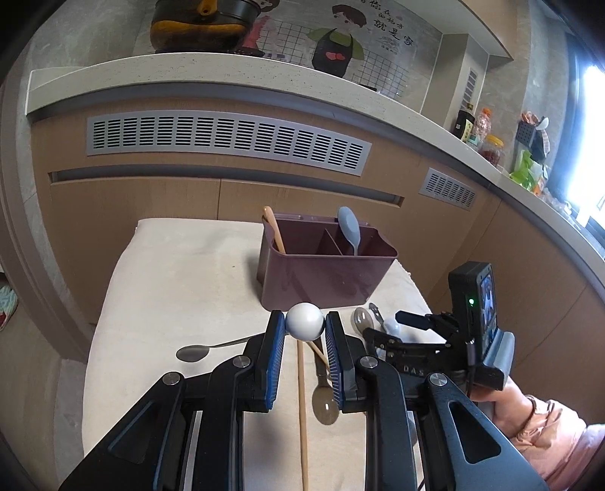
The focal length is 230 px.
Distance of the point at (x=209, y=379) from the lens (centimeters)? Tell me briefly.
Measured from the camera, the point at (x=209, y=379) is 6.5 cm away.
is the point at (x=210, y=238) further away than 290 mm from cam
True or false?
True.
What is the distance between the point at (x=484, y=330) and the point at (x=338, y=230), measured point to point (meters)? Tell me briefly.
The estimated distance from the point at (x=338, y=230) to the point at (x=484, y=330) is 0.249 m.
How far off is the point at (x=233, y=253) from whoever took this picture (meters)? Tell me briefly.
From the lens, the point at (x=233, y=253) is about 0.391 m away.
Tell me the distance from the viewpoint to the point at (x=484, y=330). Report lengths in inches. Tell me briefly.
Measured from the camera, the point at (x=484, y=330) is 5.7 in away.
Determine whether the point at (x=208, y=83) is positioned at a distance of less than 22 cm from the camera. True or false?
False.
